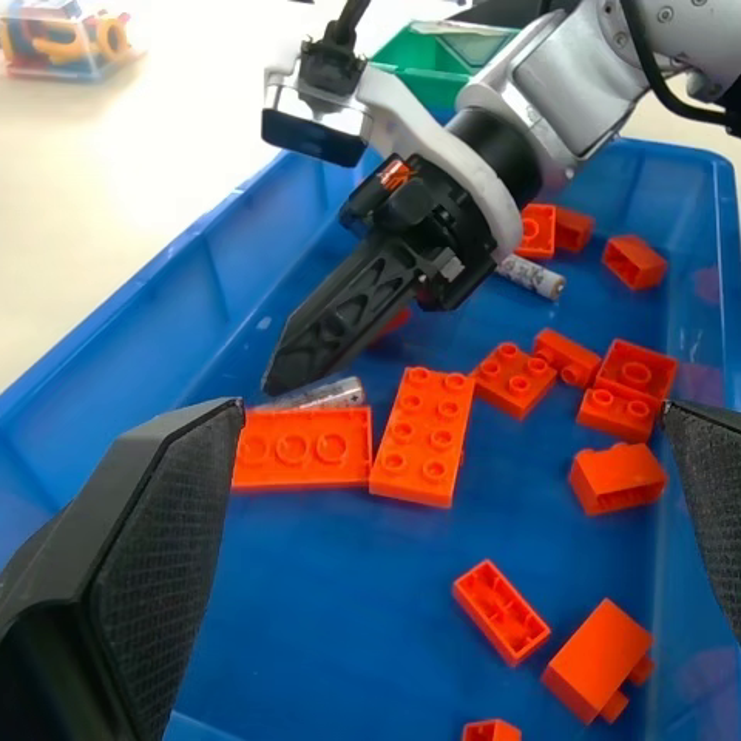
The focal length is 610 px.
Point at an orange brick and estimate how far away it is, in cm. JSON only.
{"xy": [417, 463], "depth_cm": 22.0}
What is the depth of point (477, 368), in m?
0.270
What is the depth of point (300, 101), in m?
0.210
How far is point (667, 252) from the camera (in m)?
0.341
